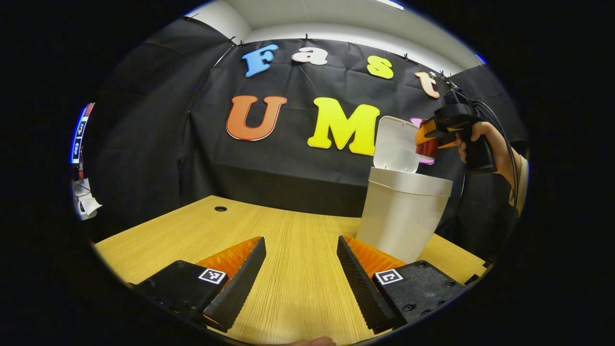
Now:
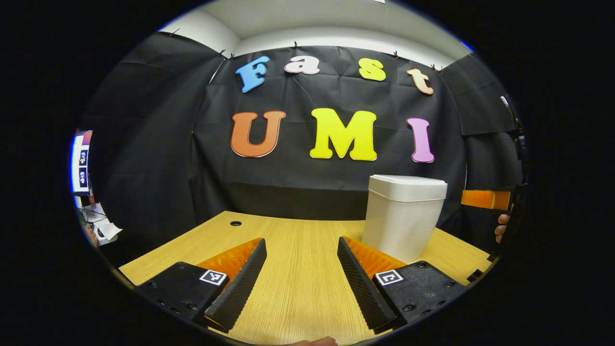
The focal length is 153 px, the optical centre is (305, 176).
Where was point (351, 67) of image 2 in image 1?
[360, 63]
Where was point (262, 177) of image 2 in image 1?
[254, 162]
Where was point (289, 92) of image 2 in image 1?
[294, 79]
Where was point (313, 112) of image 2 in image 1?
[315, 101]
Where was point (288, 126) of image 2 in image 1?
[288, 112]
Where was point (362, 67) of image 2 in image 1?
[370, 63]
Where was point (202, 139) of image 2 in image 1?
[198, 119]
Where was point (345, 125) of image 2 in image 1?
[347, 116]
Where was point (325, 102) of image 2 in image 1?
[329, 92]
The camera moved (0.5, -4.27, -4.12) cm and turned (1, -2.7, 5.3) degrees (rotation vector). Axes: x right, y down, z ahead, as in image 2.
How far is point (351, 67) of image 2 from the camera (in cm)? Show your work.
Same point in image 1: (360, 63)
Lens distortion: too large to triangulate
Depth by eye ~ 68.3 cm
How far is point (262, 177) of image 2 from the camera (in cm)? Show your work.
Same point in image 1: (254, 162)
Lens distortion: small
With the camera's turn undone = (254, 162) rotated by (-1, 2.7, -5.3) degrees = (261, 169)
Shift in y = 169 - 177 = -8 px, too small to triangulate
Depth by eye ~ 69.6 cm
